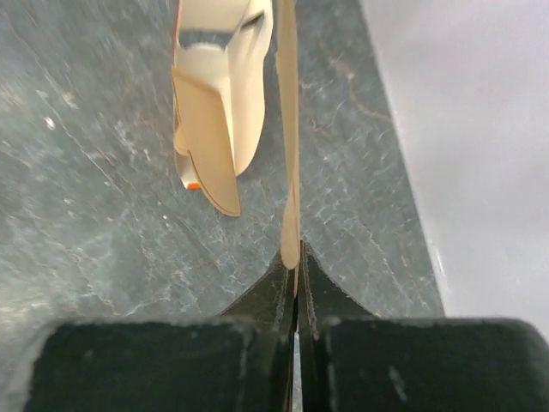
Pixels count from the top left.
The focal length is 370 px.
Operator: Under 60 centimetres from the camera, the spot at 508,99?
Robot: yep
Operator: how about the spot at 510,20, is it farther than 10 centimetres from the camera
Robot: yep
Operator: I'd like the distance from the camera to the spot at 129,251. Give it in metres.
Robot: approximately 0.331 metres
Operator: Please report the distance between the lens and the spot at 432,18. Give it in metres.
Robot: approximately 0.363 metres
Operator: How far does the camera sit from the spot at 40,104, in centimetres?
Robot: approximately 30.8 centimetres
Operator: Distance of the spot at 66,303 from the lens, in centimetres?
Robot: approximately 31.1 centimetres
